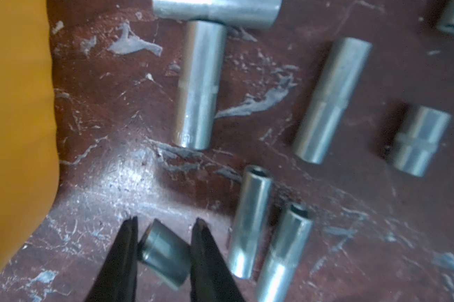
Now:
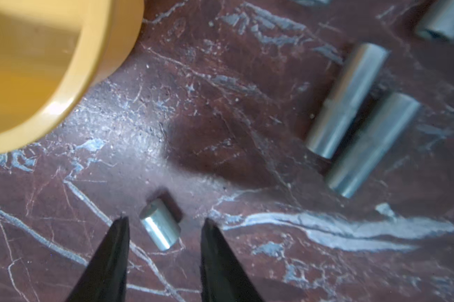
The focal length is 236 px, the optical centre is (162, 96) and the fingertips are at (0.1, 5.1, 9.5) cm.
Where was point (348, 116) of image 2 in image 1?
[254, 239]
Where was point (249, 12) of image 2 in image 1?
[153, 146]
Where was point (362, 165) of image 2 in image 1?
[278, 280]
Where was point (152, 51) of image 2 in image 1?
[79, 187]
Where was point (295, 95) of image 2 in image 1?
[211, 212]
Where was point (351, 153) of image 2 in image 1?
[268, 269]
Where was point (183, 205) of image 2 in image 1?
out of view
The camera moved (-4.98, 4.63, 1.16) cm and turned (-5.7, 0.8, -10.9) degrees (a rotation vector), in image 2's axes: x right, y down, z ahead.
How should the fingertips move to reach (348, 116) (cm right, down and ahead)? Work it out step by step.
Match in image 1: (254, 239)
Lens distortion: small
Without the rotation = (254, 239) rotated by (5.7, -0.8, 10.9) degrees = (221, 221)
Disparity in x = 221 - 348 = -127 px
Pixels from centre = 221 - 162 = 59 px
Depth = (focal length * move right - pixels from centre * move ahead) / disparity = (236 * (-4.98) - 59 * 1.16) / (-127) = (-1175.28 - 68.44) / (-127) = -1243.72 / (-127) = 9.8 cm
Right of the camera = (x - centre x) * depth / focal length = (348 - 162) * 9.8 / 236 = 7.7 cm
Down from the camera = (y - centre y) * depth / focal length = (116 - 96) * 9.8 / 236 = 0.8 cm
From the fingertips = (right, down, depth) - fingertips = (7.7, 0.8, 9.8) - (0.1, 5.1, 9.5) = (7.6, -4.3, 0.3) cm
Between the fingers? no
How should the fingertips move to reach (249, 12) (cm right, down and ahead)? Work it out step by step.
Match in image 1: (153, 146)
Lens distortion: small
Without the rotation = (153, 146) rotated by (5.7, -0.8, 10.9) degrees = (143, 119)
Disparity in y = 119 - 12 = 107 px
Pixels from centre = 119 - 96 = 23 px
Depth = (focal length * move down - pixels from centre * move ahead) / disparity = (236 * 4.63 - 23 * 1.16) / 107 = (1092.68 - 26.68) / 107 = 1066 / 107 = 10.0 cm
Right of the camera: about 3.7 cm
Down from the camera: about -3.3 cm
From the fingertips = (right, down, depth) - fingertips = (3.7, -3.3, 10.0) - (0.1, 5.1, 9.5) = (3.6, -8.4, 0.5) cm
Between the fingers? no
